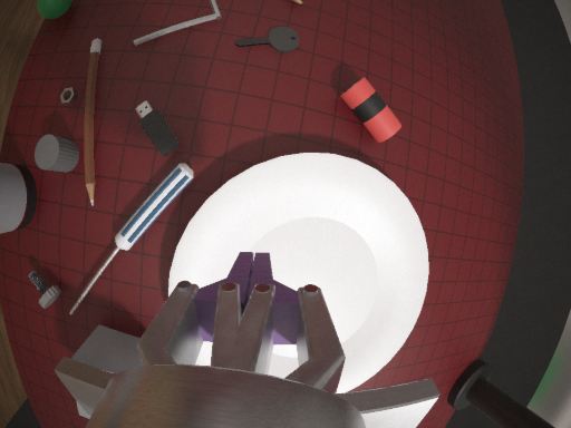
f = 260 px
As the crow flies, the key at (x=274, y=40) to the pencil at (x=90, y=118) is 16 centimetres.
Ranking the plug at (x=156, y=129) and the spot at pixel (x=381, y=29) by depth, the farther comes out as the spot at pixel (x=381, y=29).
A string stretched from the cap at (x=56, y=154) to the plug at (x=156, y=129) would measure 8 centimetres.
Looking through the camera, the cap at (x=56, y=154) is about 13 centimetres away.
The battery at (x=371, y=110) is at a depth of 18 centimetres.
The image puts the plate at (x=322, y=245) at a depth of 20 centimetres.
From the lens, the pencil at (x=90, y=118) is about 15 centimetres away.
